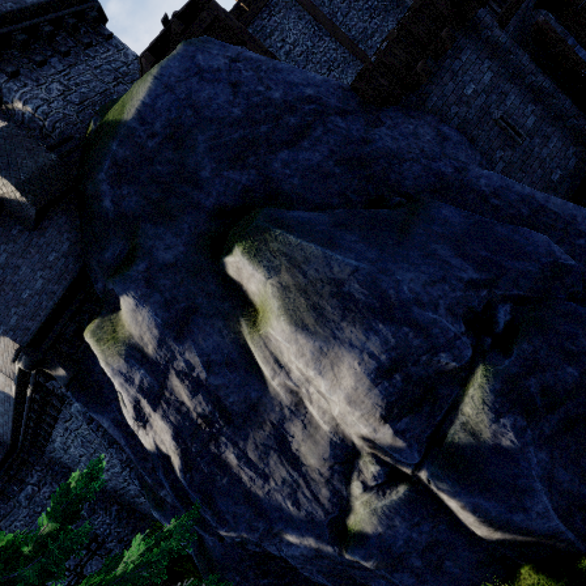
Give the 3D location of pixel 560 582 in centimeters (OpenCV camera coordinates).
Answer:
(341, 374, 531)

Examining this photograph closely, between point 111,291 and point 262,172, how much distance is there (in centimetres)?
398

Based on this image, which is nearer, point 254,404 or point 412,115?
point 254,404

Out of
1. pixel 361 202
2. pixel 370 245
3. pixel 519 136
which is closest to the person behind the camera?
pixel 370 245

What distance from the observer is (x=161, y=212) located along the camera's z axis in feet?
28.4

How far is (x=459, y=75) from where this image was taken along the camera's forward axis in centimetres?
1076

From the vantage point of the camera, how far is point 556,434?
562 centimetres

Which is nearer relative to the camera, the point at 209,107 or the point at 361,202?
the point at 361,202

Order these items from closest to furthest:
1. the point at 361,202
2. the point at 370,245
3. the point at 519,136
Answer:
1. the point at 370,245
2. the point at 361,202
3. the point at 519,136

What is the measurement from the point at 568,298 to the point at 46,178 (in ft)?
33.7

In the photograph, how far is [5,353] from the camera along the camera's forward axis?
9.94 meters

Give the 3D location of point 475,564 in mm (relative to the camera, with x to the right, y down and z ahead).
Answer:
(2637, 3966, 5934)

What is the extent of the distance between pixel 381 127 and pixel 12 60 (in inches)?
387

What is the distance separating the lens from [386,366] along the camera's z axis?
6.09 m

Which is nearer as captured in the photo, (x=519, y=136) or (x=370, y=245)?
(x=370, y=245)

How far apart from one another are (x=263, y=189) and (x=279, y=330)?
328 cm

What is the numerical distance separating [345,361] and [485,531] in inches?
119

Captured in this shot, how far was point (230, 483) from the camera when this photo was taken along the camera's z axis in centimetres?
716

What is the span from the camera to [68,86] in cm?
1188

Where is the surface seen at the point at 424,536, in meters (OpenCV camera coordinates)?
(1.95, 3.67, 6.08)

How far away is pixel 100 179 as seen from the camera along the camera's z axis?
922cm

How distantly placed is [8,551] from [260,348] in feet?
16.5

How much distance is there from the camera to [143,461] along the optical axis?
9.30 metres
